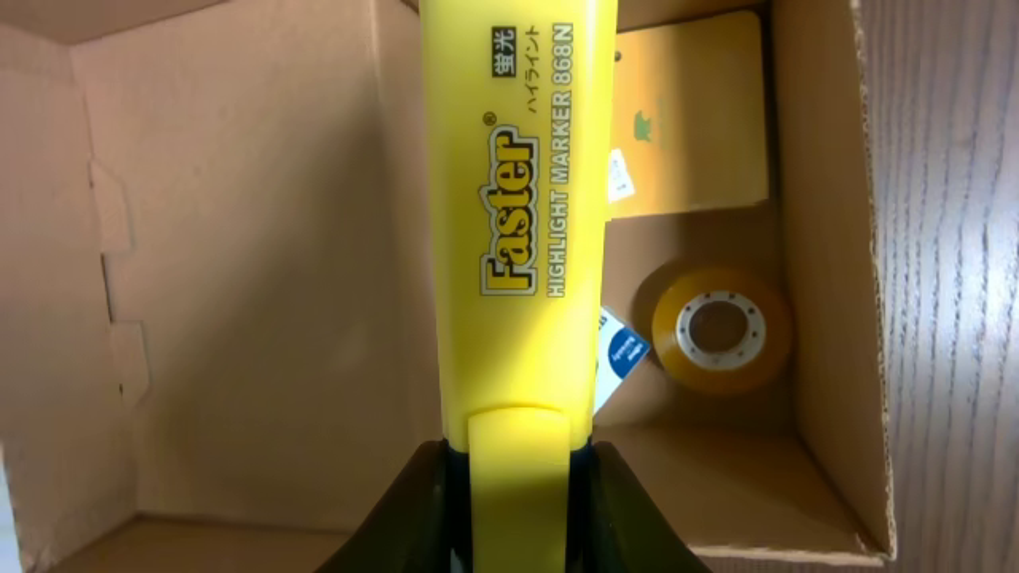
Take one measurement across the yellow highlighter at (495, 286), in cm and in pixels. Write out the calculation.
Physical size ≈ 2.3 cm
Edges: (435, 286), (599, 286)
Apparent size = 599 − 435 = 164 px
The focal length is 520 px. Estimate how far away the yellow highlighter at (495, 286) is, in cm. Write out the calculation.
Depth = focal length × physical size ÷ apparent size = 520 × 2.3 ÷ 164 = 7.3 cm
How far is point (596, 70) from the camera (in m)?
0.064
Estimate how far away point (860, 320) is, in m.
0.139
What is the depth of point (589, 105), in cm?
6.5
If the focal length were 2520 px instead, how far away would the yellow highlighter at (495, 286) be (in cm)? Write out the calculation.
Depth = focal length × physical size ÷ apparent size = 2520 × 2.3 ÷ 164 = 35.3 cm
